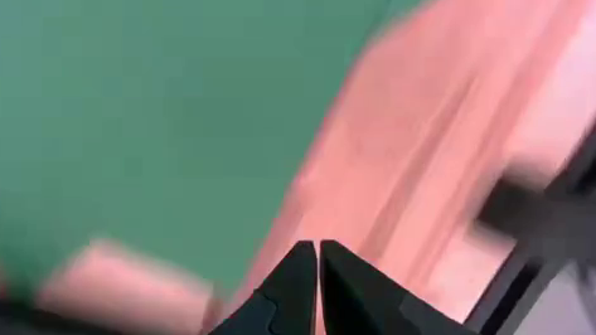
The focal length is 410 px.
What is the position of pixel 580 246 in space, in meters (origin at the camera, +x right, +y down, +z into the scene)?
(0.101, 0.029, 0.152)

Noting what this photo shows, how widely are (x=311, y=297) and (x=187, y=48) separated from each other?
0.305 feet

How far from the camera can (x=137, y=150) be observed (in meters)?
0.142

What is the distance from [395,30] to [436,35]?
1.2 cm

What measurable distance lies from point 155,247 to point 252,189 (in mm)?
47

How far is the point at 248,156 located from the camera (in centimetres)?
14.2

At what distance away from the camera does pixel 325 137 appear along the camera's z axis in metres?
0.140

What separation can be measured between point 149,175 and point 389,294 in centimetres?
10.4

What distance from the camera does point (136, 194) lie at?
0.486 feet

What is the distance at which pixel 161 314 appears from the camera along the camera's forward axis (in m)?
0.168

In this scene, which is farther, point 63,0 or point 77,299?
point 77,299

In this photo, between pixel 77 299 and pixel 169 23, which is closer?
pixel 169 23

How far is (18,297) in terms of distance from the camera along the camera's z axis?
166 mm

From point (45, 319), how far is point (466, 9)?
19.9 cm

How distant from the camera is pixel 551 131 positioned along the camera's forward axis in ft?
0.450

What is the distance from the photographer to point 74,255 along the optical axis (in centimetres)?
15.8

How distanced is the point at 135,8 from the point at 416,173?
10.6 cm

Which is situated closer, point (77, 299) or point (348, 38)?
point (348, 38)

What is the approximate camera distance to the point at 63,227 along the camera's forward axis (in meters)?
0.153

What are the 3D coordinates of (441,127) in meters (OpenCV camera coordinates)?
(0.046, -0.013, 0.137)

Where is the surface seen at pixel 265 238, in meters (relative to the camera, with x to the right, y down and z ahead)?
(-0.013, 0.027, 0.154)
